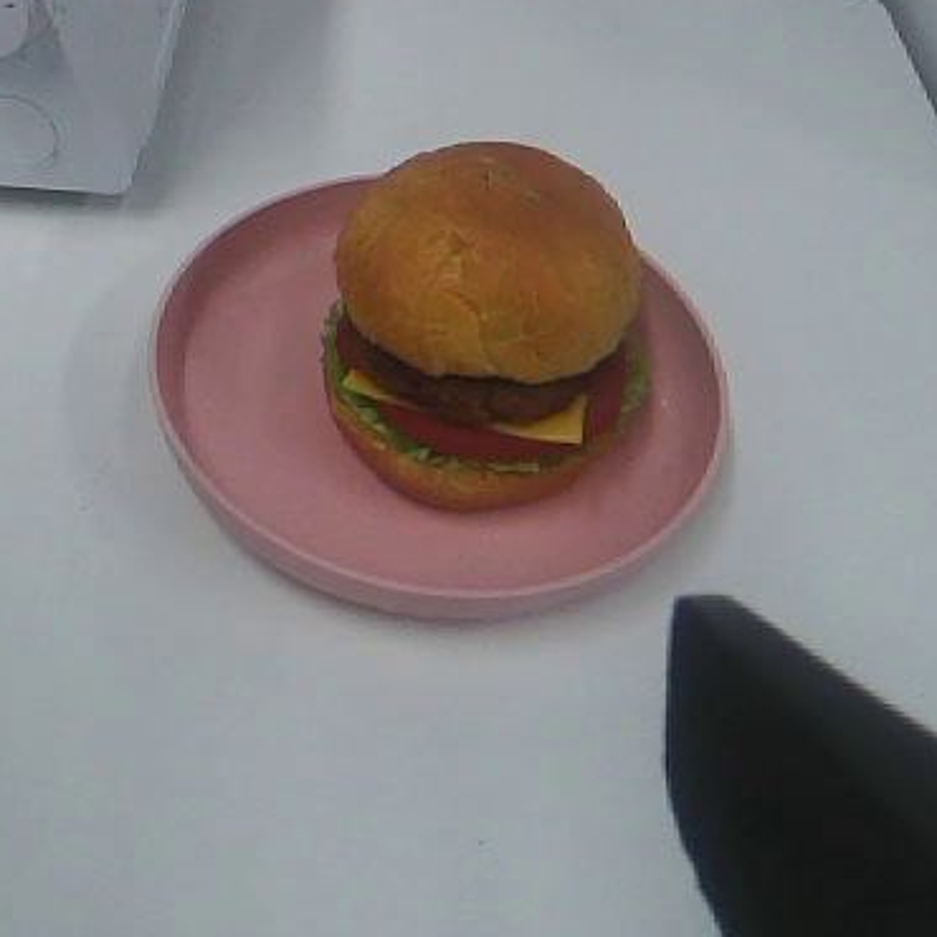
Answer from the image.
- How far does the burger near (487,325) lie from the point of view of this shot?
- Approximately 395 mm.
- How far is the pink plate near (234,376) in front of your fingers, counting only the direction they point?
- Approximately 347 mm.
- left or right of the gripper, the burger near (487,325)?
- Right.
